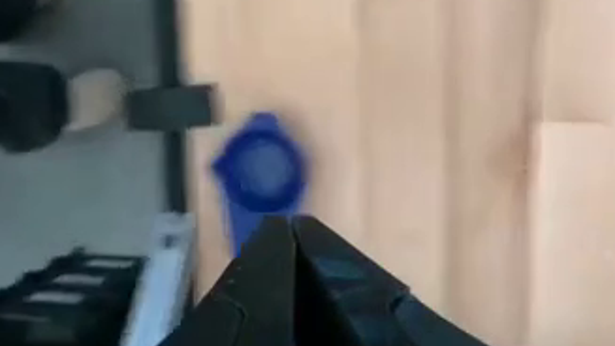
* **the blue measuring cup located at (256, 168) vs the spot at (21, 192) farther:** The spot at (21, 192)
